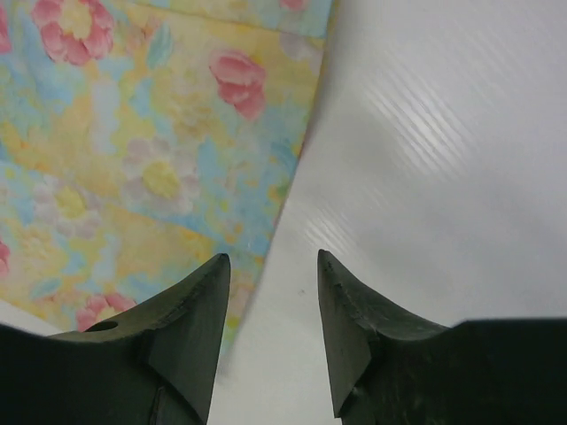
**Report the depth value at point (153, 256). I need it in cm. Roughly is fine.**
24 centimetres

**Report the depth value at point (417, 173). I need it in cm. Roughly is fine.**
19 centimetres

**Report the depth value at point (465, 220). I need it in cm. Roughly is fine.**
19 centimetres

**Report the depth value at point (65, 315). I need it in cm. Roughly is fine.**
27 centimetres

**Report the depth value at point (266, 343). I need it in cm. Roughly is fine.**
25 centimetres

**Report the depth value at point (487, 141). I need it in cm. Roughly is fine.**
18 centimetres

